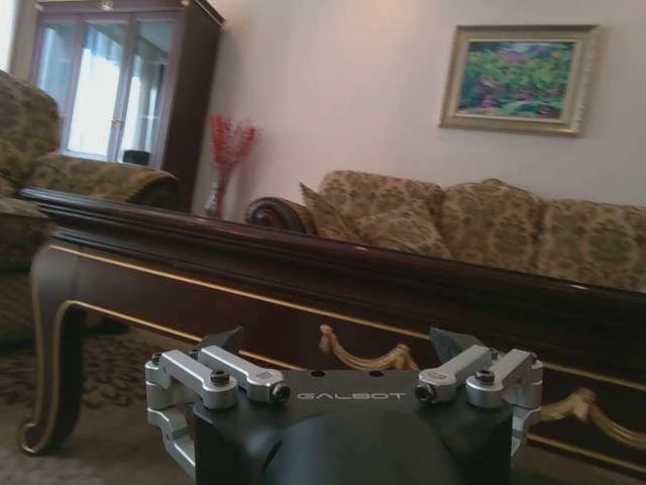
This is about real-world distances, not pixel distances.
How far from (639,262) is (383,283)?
6.390 feet

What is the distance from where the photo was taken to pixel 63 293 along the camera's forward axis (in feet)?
2.44

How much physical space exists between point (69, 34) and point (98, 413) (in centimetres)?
333.4

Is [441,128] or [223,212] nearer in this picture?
[441,128]

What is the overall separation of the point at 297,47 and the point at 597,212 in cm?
222.4

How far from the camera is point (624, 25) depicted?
2.22 m

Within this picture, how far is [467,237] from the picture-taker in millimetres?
2140

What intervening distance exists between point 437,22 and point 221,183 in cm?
181.4

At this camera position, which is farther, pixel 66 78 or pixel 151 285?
pixel 66 78

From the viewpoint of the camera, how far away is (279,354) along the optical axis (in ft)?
1.94

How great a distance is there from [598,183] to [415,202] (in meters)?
1.06

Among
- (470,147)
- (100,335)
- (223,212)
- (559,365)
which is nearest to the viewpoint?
(559,365)

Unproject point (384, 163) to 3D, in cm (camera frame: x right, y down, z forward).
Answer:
(44.1, -54.9, 265.1)

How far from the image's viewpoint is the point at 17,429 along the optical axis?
82.4cm

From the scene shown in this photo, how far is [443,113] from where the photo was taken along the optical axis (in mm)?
2527

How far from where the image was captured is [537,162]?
7.685 feet

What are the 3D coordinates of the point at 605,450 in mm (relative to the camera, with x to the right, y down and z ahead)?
(333, 238, 454)

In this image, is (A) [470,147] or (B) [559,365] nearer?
(B) [559,365]

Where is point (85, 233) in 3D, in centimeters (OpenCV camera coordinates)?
(-43.1, -2.1, 72.6)

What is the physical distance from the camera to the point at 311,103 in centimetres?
283.9

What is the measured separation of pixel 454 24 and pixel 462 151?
83.4 centimetres

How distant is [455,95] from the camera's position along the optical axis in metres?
2.50

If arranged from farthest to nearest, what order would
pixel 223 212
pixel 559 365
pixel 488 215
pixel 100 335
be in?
pixel 223 212
pixel 488 215
pixel 100 335
pixel 559 365
